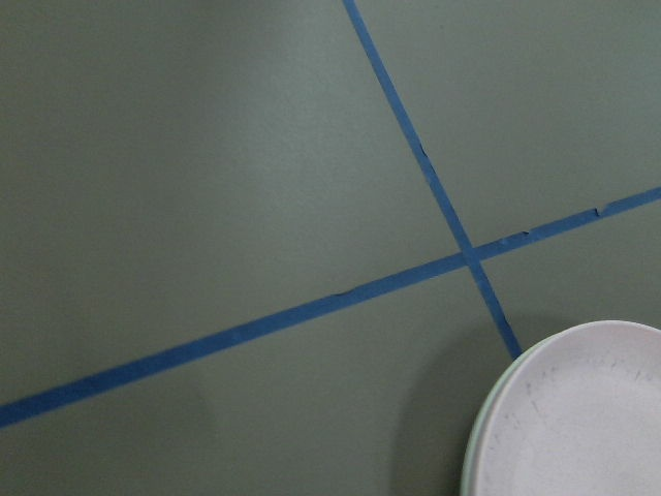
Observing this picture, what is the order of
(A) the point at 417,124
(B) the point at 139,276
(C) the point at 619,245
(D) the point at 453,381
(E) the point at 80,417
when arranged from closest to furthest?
(E) the point at 80,417 < (B) the point at 139,276 < (D) the point at 453,381 < (A) the point at 417,124 < (C) the point at 619,245

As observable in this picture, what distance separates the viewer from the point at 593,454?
0.29 metres

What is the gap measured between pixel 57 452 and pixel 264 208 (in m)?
0.16

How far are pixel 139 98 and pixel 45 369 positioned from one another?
0.15 metres

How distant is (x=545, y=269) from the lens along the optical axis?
1.072 feet

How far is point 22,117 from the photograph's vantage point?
0.833ft

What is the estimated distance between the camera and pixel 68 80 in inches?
10.54

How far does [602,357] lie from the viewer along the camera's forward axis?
29.4cm

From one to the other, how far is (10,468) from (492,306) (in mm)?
268

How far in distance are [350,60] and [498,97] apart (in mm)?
118

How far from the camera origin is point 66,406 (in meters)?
0.22

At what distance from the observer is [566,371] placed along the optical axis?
287 mm

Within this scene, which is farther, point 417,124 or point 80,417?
point 417,124

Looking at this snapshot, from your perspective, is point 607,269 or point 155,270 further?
point 607,269

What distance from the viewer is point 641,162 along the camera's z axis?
1.277 feet

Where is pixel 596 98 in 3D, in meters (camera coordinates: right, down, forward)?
(0.219, -0.126, 0.396)

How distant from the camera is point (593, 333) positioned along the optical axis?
0.937ft

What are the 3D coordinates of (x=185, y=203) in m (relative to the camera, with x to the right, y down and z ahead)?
(-0.080, -0.026, 0.265)

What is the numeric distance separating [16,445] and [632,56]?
1.751 feet

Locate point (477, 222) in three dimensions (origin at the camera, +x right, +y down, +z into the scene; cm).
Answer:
(9.8, -1.9, 32.0)

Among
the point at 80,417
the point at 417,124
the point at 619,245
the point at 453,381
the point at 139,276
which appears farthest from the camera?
the point at 619,245

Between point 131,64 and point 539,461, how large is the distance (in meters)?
0.33

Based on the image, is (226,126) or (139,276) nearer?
(139,276)
